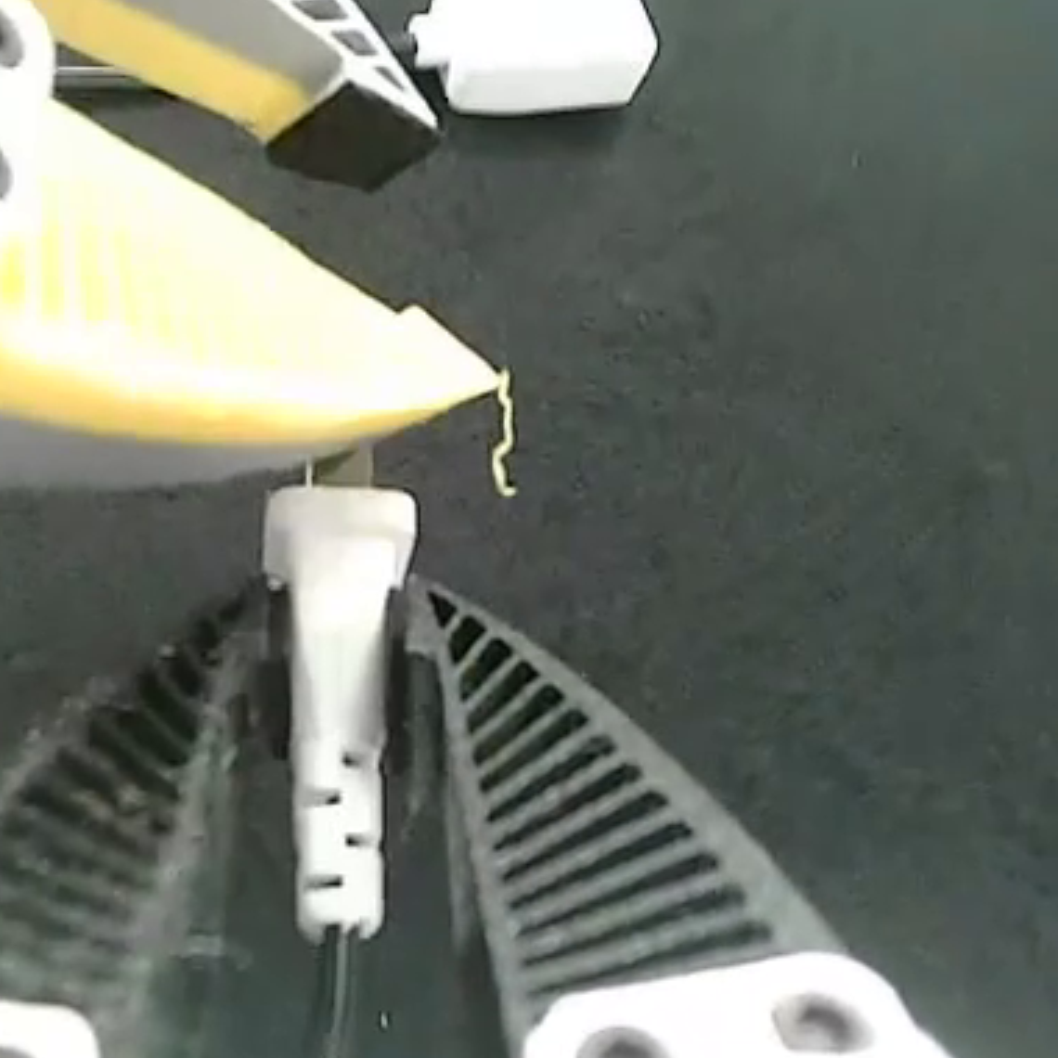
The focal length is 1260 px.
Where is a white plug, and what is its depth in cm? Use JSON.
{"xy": [524, 37], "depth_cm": 28.4}
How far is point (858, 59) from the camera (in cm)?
33.8
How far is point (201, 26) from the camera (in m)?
0.124
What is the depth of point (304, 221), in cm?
27.1
